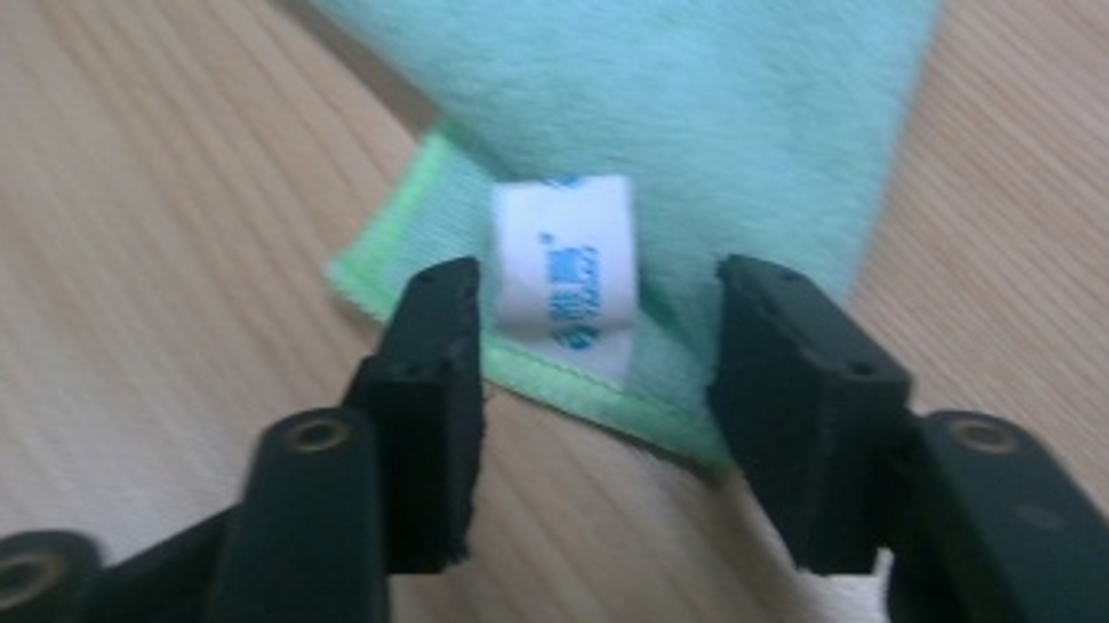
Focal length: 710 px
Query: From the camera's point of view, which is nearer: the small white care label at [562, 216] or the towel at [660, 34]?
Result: The small white care label, I think.
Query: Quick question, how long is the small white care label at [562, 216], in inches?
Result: close to 1.1in
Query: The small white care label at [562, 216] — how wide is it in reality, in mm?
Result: Best guess: 18mm.
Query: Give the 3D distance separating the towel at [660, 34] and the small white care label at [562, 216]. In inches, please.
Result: Just about 1.8in.
